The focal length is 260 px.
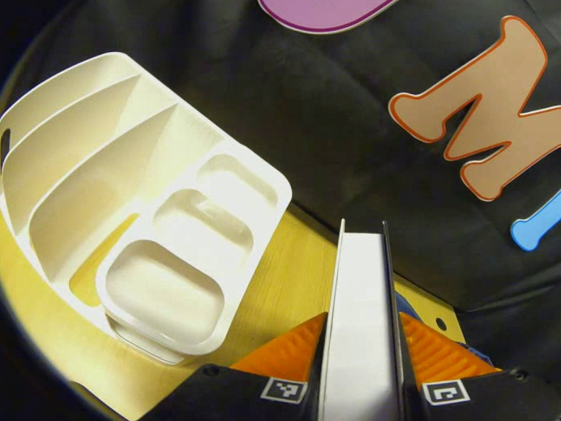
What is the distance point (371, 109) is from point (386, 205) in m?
0.225

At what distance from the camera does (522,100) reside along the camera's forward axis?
244 millimetres

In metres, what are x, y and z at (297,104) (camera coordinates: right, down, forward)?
(0.019, -0.201, 0.405)

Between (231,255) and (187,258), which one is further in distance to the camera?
(231,255)

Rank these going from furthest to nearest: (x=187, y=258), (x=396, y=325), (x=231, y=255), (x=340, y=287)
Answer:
1. (x=231, y=255)
2. (x=187, y=258)
3. (x=340, y=287)
4. (x=396, y=325)

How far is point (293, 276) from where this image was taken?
468 mm

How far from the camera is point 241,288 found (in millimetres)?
206

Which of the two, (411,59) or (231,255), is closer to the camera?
(231,255)

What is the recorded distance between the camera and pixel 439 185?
0.413 metres

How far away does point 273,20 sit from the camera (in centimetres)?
31.6

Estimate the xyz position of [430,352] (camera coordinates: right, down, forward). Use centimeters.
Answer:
(5.7, 7.1, 8.1)

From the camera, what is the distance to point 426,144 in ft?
1.215

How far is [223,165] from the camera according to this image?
28.1cm

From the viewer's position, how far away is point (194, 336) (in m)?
0.185

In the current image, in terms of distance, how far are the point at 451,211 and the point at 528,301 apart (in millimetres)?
562

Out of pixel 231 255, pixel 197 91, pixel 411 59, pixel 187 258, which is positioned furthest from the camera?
pixel 197 91

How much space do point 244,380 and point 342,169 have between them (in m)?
0.441

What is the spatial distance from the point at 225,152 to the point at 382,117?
10.08 inches

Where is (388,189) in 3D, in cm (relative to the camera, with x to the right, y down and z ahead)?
(20.3, -4.6, 45.9)

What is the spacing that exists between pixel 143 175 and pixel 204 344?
267mm

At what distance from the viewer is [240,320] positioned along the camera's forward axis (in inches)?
13.72

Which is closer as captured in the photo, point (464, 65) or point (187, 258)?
point (187, 258)

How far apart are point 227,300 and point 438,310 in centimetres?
75.5
